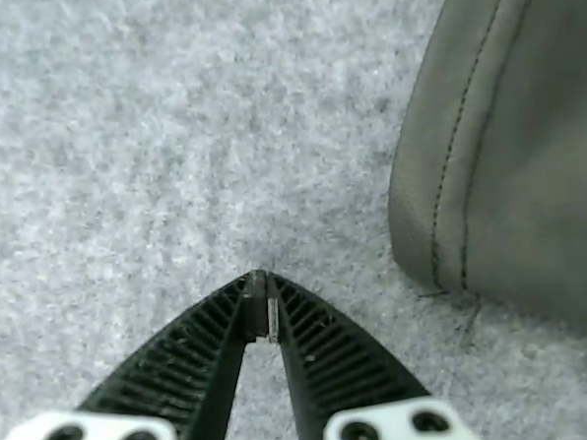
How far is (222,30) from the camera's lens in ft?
0.368

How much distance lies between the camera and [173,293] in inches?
5.02

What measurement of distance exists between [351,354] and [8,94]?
0.108m

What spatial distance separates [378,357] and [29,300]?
0.330ft

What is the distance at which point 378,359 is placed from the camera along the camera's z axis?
0.297 ft

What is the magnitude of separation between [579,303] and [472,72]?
0.195 feet

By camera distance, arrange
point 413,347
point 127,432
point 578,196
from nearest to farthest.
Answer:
point 127,432 < point 578,196 < point 413,347

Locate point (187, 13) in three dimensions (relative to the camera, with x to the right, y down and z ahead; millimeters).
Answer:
(-27, -52, 111)

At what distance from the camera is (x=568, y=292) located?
0.106 m

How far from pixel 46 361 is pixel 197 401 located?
7.6cm

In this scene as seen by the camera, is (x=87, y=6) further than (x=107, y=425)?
Yes

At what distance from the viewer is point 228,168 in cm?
12.0

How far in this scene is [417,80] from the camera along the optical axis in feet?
0.353

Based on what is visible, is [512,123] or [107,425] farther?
[512,123]

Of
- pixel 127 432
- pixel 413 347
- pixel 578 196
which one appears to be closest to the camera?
pixel 127 432

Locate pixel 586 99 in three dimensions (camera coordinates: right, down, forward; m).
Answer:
(0.067, -0.028, 0.104)

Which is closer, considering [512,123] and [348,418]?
[348,418]

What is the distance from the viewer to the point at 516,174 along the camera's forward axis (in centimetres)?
10.5

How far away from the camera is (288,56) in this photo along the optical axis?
113 millimetres

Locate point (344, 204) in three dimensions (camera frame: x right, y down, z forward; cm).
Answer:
(1.4, -0.4, 12.1)

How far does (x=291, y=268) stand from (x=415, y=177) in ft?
0.139

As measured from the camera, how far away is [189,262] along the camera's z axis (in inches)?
4.94

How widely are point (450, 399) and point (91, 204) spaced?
0.383 ft
